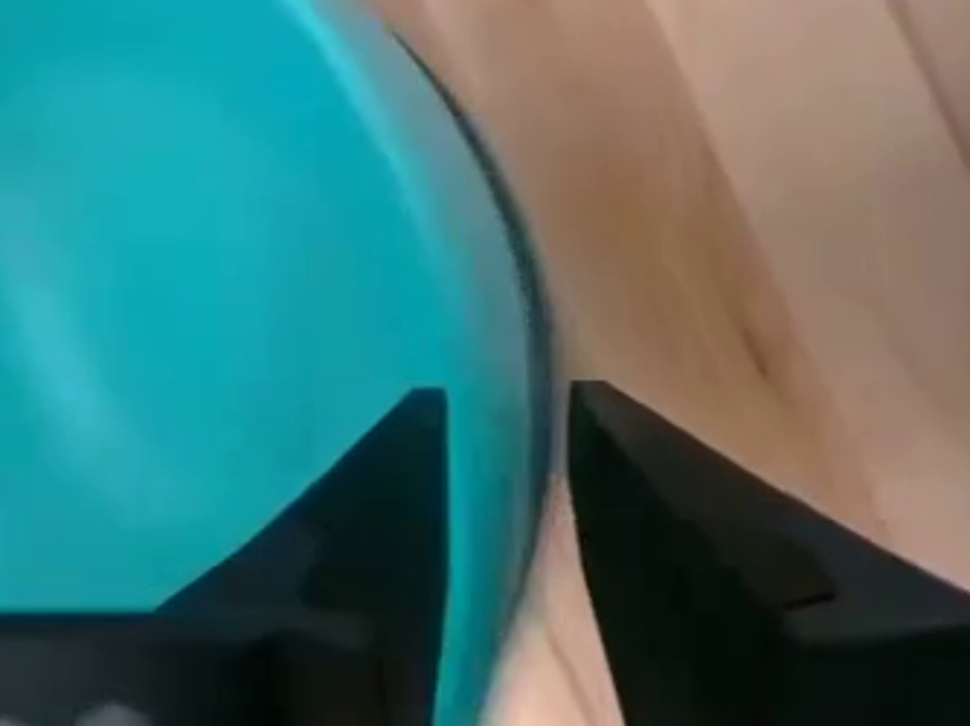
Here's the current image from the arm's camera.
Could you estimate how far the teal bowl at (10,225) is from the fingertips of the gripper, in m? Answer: The Euclidean distance from the gripper fingertips to the teal bowl at (10,225) is 0.097 meters.
